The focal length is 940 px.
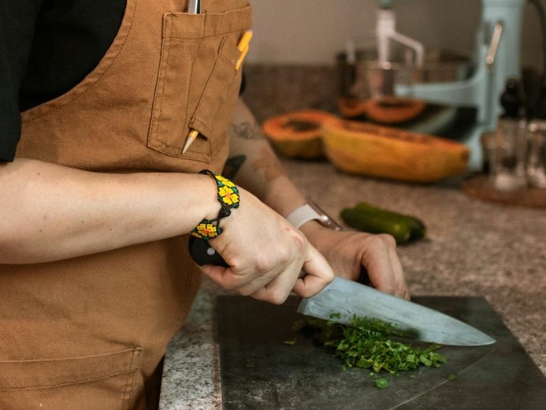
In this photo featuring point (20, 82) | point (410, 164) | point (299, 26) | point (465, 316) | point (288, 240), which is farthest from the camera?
point (299, 26)

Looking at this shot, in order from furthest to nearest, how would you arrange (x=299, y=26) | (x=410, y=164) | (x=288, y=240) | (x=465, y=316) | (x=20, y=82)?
(x=299, y=26)
(x=410, y=164)
(x=465, y=316)
(x=288, y=240)
(x=20, y=82)

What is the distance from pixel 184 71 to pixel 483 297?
22.5 inches

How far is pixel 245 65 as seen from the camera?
2111mm

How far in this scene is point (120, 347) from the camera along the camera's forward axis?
0.95m

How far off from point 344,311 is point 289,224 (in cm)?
15

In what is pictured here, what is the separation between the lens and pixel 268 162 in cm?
128

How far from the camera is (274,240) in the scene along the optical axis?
2.97 ft

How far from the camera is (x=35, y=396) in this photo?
92 cm

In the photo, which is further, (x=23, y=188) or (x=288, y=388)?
(x=288, y=388)

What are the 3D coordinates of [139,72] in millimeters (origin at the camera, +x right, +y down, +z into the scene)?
(-118, -117, 826)

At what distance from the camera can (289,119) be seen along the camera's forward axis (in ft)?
6.66

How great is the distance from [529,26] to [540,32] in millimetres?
29

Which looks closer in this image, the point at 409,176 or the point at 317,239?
the point at 317,239

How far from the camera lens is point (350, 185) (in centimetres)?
183

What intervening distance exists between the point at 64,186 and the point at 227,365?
1.07ft

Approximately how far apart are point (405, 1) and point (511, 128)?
47cm

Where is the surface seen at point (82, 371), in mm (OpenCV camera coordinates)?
(-192, 168, 931)

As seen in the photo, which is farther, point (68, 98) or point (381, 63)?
point (381, 63)

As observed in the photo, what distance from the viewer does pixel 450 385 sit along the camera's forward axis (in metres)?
0.98

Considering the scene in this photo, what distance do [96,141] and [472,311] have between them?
0.56 metres

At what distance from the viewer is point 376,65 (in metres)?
1.85

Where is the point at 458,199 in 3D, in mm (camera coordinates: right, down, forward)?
(342, -11, 1764)
